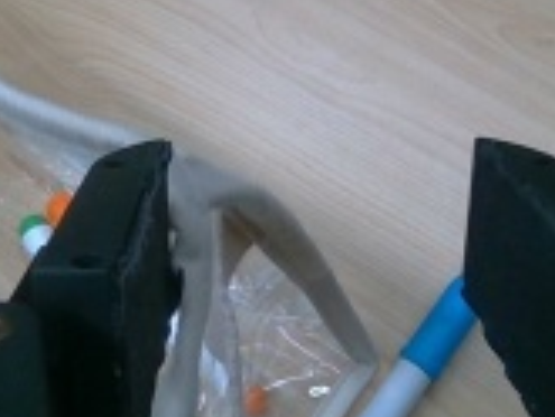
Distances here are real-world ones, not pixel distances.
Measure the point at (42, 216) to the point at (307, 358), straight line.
Around 137mm.
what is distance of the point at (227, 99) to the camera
Close to 361mm.
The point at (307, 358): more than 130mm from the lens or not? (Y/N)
Y
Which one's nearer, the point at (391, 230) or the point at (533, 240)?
The point at (533, 240) is closer.
